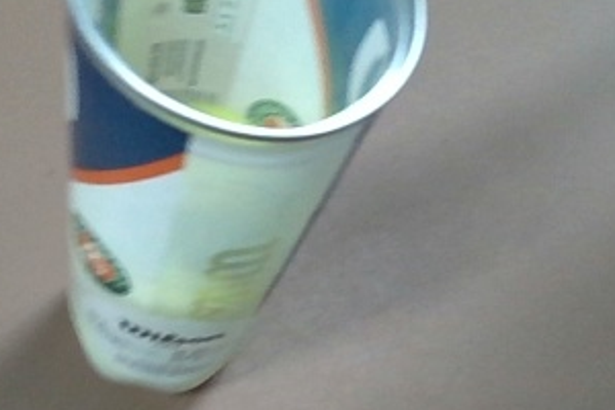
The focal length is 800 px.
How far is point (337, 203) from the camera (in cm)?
39.1
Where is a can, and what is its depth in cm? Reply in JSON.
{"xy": [247, 5], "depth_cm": 23.9}
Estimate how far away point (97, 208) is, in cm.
22.3
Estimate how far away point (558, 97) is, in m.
0.445
